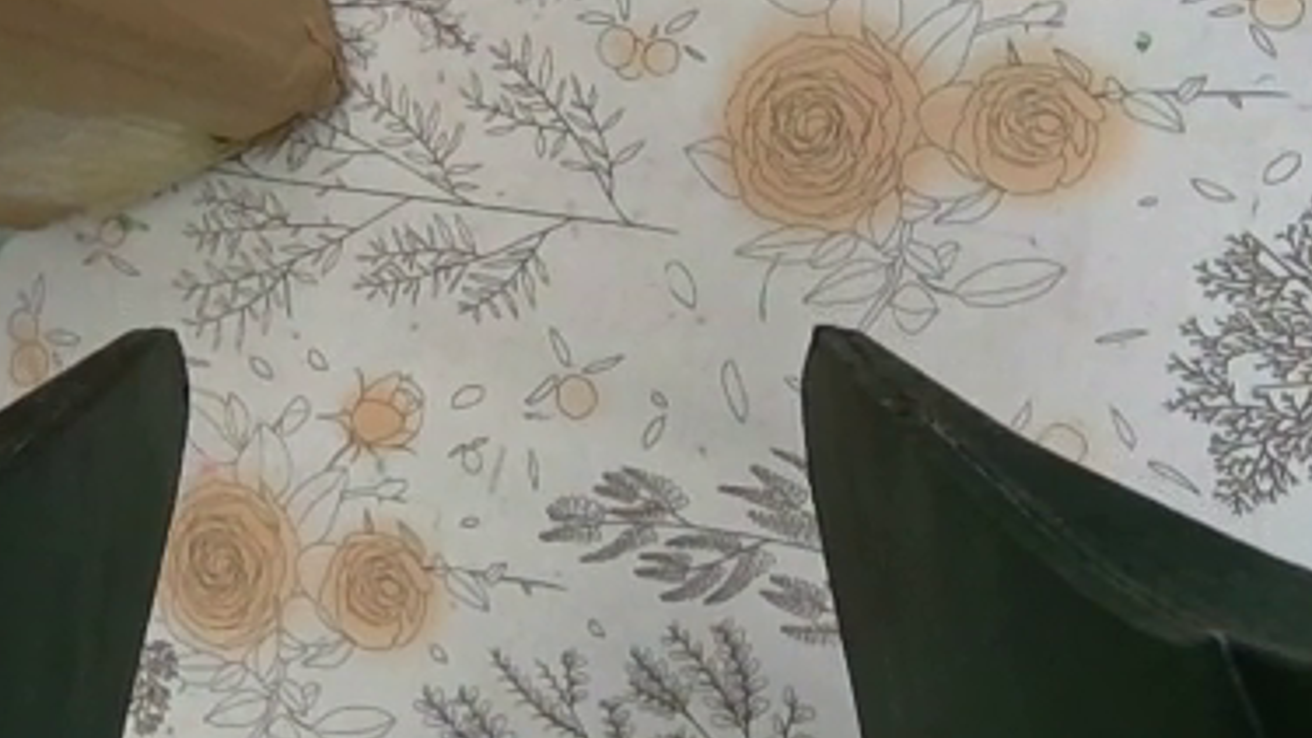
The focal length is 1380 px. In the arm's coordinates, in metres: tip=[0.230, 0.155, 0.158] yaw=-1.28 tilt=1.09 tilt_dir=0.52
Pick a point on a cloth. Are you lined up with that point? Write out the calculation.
Cloth: pixel (498, 375)
Going straight down, the gripper lands at: (787, 387)
Offset right in the picture ≈ -0.064 m
Offset up in the picture ≈ 0.002 m
Picture right, in the arm's axes = (cos(yaw), sin(yaw)) = (cos(-1.28), sin(-1.28)) = (0.287, -0.958)
Picture up, in the arm's axes = (-sin(yaw), cos(yaw)) = (0.958, 0.287)
Move = offset right × picture right + offset up × picture up = -0.064 × (0.287, -0.958) + 0.002 × (0.958, 0.287) = (-0.016, 0.062) m
Target = tip + move = (0.230, 0.155) + (-0.016, 0.062) = (0.214, 0.217) m
Distance to move = √((-0.016)² + 0.062²) = 0.064 m
Lined up (within 0.02 m)? 0.064 ≥ 0.02, so no
